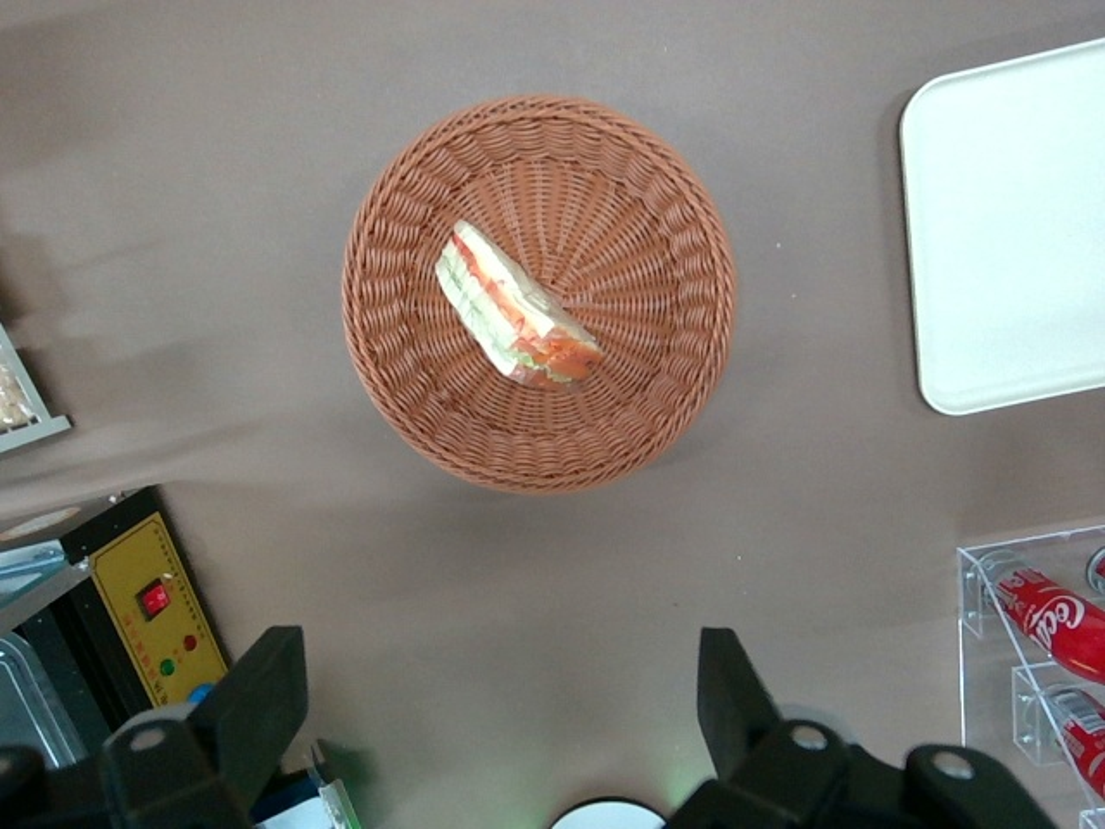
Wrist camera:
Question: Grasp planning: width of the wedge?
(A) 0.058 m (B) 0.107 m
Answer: A

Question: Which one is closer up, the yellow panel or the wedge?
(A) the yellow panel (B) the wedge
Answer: B

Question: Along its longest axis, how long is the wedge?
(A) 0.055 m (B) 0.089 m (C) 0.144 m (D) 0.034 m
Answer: C

